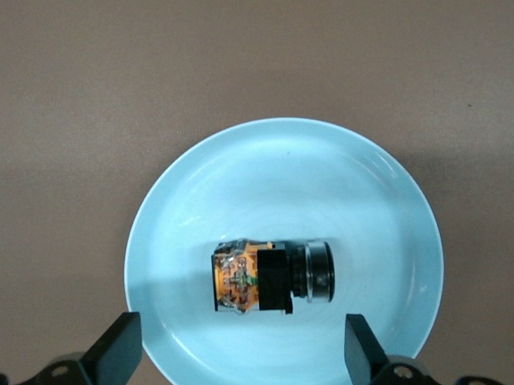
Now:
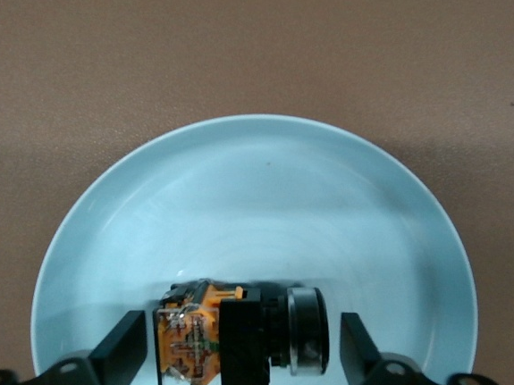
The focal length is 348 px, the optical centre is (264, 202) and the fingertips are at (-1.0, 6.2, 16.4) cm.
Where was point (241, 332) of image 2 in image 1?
[273, 269]
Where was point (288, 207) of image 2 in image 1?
[303, 186]
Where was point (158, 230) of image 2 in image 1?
[208, 203]
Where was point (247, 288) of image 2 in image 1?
[274, 243]
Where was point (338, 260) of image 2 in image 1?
[341, 224]
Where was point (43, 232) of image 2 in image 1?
[125, 207]
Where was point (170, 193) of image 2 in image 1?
[216, 176]
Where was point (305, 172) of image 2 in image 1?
[316, 160]
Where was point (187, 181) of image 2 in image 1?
[229, 167]
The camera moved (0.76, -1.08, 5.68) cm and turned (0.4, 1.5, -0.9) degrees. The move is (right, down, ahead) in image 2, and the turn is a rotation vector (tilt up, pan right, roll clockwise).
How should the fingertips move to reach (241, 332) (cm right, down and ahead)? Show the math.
In image 1: (273, 269)
Lens distortion: small
With the camera's turn undone = (273, 269) rotated by (-0.4, -1.5, 0.9) degrees = (263, 272)
Parallax in y = 272 − 332 = -60 px
Pixels from centre = 272 − 202 = 70 px
Depth = (focal length × move down − pixels from centre × move ahead) ÷ parallax = (348 × (-1.08) − 70 × 5.68) ÷ (-60) = (-375.84 − 397.6) ÷ (-60) = -773.44 ÷ (-60) = 12.9 cm
Right of the camera = (x − centre x) × depth ÷ focal length = (241 − 264) × 12.9 ÷ 348 = -0.9 cm
Down from the camera = (y − centre y) × depth ÷ focal length = (332 − 202) × 12.9 ÷ 348 = 4.8 cm
Offset = (right, down, depth) − fingertips = (-0.9, 4.8, 12.9) − (-1.0, 6.2, 16.4) = (0.1, -1.4, -3.5) cm
Would closing now pinch that exact spot? maybe
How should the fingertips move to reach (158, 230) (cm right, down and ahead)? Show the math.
In image 1: (208, 203)
Lens distortion: small
With the camera's turn undone = (208, 203) rotated by (-0.4, -1.5, 0.9) degrees = (199, 204)
Parallax in x = 199 − 158 = 41 px
Pixels from centre = 199 − 264 = -65 px
Depth = (focal length × move right − pixels from centre × move ahead) ÷ parallax = (348 × 0.76 − (-65) × 5.68) ÷ 41 = (264.48 − (-369.2)) ÷ 41 = 633.68 ÷ 41 = 15.5 cm
Right of the camera = (x − centre x) × depth ÷ focal length = (158 − 264) × 15.5 ÷ 348 = -4.7 cm
Down from the camera = (y − centre y) × depth ÷ focal length = (230 − 202) × 15.5 ÷ 348 = 1.2 cm
Offset = (right, down, depth) − fingertips = (-4.7, 1.2, 15.5) − (-1.0, 6.2, 16.4) = (-3.7, -5.0, -0.9) cm
Would closing now pinch that exact spot? no
